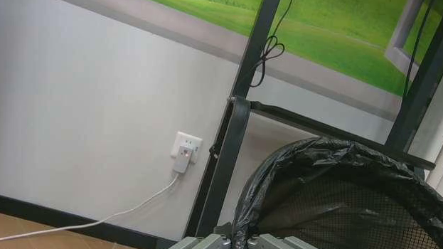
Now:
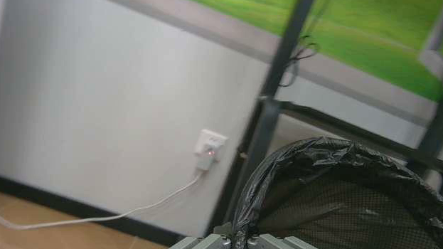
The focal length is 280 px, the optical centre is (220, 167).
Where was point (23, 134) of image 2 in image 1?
out of view
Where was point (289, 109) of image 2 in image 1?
[258, 109]
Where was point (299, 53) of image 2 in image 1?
[267, 53]
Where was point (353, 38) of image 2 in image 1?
[321, 37]
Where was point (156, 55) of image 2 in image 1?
[127, 59]
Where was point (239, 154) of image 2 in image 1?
[213, 155]
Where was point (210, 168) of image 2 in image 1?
[186, 171]
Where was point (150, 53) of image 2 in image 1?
[120, 57]
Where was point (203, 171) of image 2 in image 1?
[180, 174]
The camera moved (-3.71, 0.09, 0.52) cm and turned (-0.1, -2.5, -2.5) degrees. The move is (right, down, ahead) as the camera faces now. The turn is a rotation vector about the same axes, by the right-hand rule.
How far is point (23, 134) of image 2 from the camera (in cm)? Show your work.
Match in image 1: out of view, so can't triangulate
Depth by eye ≈ 88.3 cm
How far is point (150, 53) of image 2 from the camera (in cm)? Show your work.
Match in image 1: (120, 57)
Lens distortion: small
Without the rotation = (120, 57) rotated by (0.1, 2.5, 2.5) degrees = (138, 54)
Shift in x = 138 − 150 = -12 px
Pixels from centre = 138 − 220 = -82 px
Depth = (focal length × move right − pixels from centre × move ahead) ÷ shift = (280 × (-3.71) − (-82) × 0.52) ÷ (-12) = (-1038.8 − (-42.64)) ÷ (-12) = -996.16 ÷ (-12) = 83.0 cm
